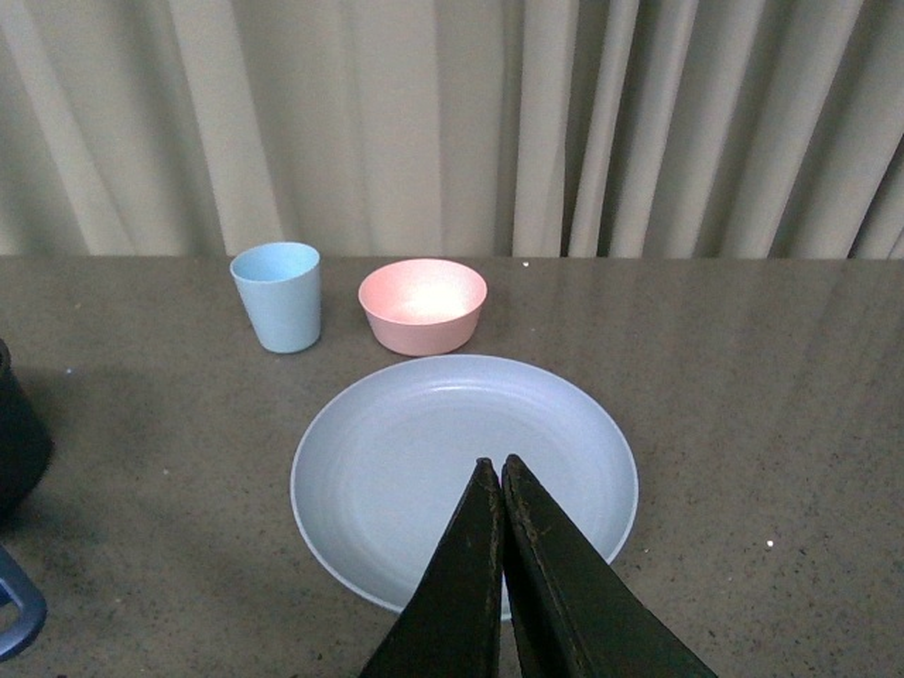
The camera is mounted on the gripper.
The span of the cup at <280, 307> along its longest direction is 10cm.
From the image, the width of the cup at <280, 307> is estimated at 7cm.
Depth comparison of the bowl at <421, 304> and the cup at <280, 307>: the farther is the bowl.
